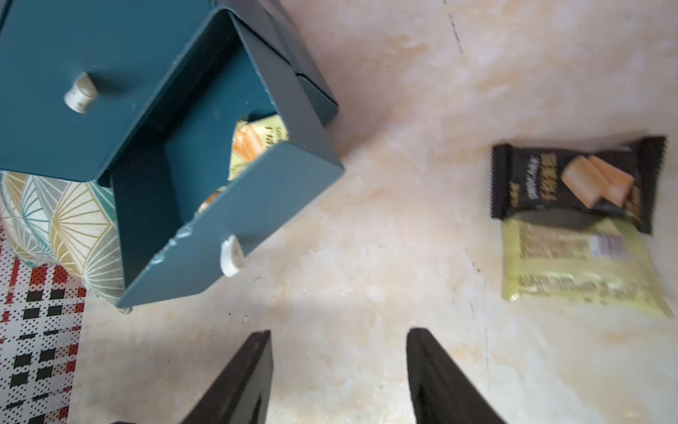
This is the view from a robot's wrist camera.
Q: i need the depth for pixel (x=323, y=212)
A) 121.4 cm B) 59.6 cm C) 29.3 cm D) 14.4 cm
A: C
Q: i need the depth for pixel (x=646, y=253)
A) 4.7 cm B) 15.6 cm C) 28.4 cm D) 8.5 cm
A: B
Q: i need the depth for pixel (x=33, y=161)
A) 20.2 cm B) 33.2 cm
A: A
Q: i need the depth for pixel (x=397, y=314)
A) 11.7 cm B) 24.0 cm
A: B
